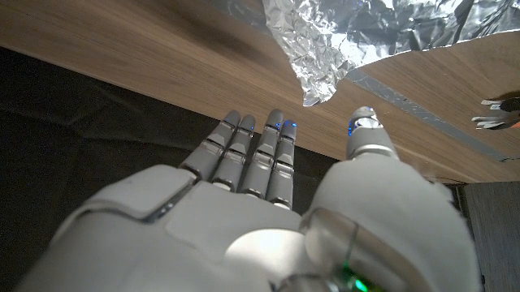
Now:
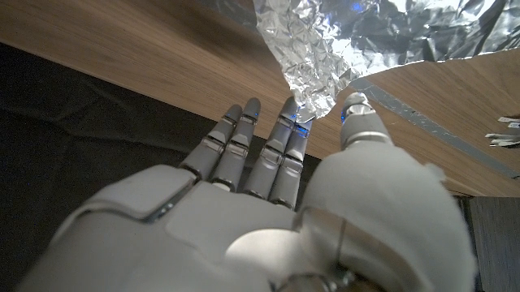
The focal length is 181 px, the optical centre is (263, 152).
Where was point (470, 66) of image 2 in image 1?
[451, 53]
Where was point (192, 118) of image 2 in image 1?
[197, 118]
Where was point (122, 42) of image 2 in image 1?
[136, 46]
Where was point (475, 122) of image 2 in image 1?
[461, 106]
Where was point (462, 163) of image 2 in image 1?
[454, 149]
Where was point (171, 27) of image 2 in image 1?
[184, 30]
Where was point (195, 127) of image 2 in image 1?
[202, 127]
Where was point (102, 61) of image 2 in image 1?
[115, 65]
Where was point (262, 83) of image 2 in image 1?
[265, 80]
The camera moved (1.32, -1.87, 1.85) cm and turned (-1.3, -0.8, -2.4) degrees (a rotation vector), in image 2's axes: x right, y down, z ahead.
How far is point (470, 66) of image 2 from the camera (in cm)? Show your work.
In image 1: (451, 53)
Lens distortion: small, but non-square pixels can throw off triangulation
Depth ~ 16.7 cm
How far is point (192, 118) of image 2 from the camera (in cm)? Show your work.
In image 1: (197, 118)
Lens distortion: small
Without the rotation = (197, 118) rotated by (1.3, 0.8, 2.4) degrees = (201, 111)
Disparity in x = 201 - 192 = 9 px, too small to triangulate
Depth ~ 38.3 cm
